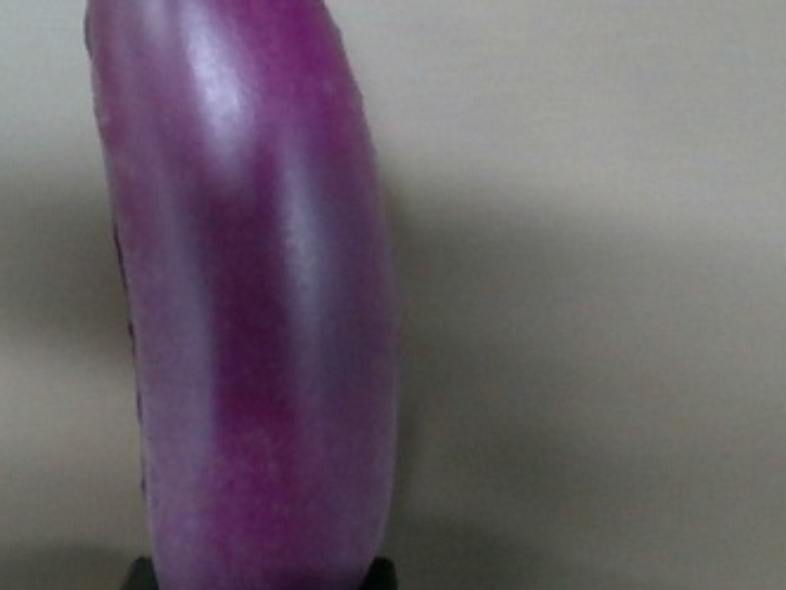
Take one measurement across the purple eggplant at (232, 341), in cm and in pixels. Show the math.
Real size ≈ 3.3 cm
Edge pixels: (135, 348), (395, 331)
Apparent size = √((395 − 135)² + (348 − 331)²) = 261 px
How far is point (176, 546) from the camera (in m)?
0.120
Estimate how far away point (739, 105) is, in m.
0.161
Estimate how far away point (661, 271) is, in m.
0.167
